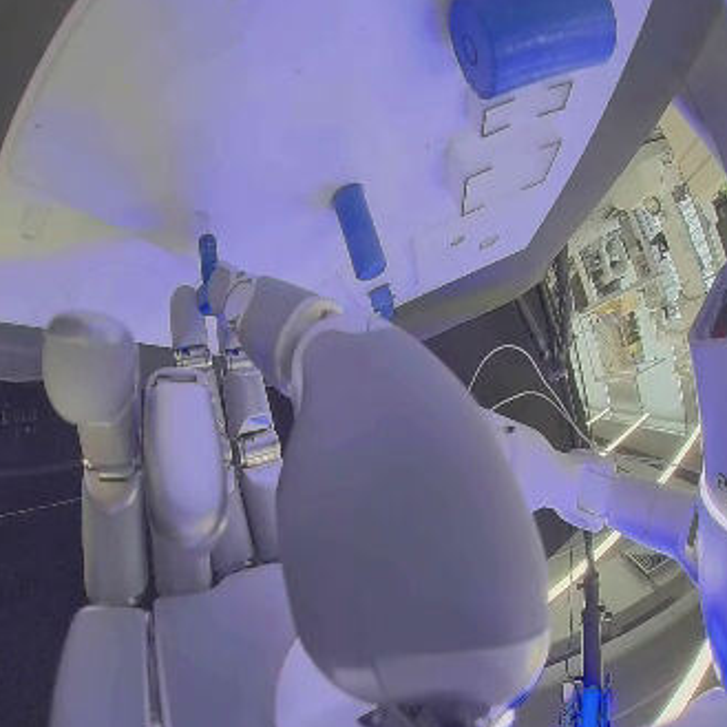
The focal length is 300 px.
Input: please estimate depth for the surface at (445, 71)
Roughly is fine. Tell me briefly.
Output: Roughly 106 millimeters from the viewpoint.
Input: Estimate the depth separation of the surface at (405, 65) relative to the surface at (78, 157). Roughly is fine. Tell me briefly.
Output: The surface at (405, 65) sits 35 millimeters further back.
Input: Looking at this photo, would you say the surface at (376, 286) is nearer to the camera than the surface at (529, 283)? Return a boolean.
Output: True
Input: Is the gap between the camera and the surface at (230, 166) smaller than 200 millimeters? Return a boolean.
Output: True
